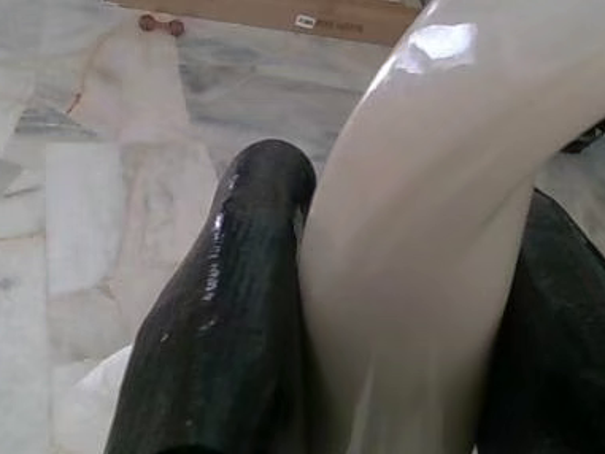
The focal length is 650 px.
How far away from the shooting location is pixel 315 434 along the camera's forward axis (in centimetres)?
7.3

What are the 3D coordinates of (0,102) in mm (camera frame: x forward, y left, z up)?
(1185, 580, 240)

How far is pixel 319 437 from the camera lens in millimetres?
73

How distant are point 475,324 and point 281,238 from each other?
22mm

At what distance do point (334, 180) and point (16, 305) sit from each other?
92.6 centimetres

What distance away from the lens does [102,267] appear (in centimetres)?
96.7

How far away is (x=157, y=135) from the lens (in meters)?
1.212

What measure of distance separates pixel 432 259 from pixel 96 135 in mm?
1199

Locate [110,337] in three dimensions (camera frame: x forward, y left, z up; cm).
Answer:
(88.9, 26.6, -15.1)

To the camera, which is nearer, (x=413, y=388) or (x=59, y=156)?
(x=413, y=388)

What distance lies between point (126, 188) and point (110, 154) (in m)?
0.093

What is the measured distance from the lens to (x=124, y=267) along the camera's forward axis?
0.975m

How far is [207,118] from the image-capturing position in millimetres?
1280

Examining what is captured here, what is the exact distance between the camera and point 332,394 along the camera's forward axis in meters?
0.069

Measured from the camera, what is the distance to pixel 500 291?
0.064 metres

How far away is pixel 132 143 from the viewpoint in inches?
46.39

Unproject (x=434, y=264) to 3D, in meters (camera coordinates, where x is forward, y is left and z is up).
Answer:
(0.059, -0.012, -0.003)

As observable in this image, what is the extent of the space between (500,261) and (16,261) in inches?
38.77

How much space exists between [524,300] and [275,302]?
2.5cm

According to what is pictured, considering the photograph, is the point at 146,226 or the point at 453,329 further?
the point at 146,226
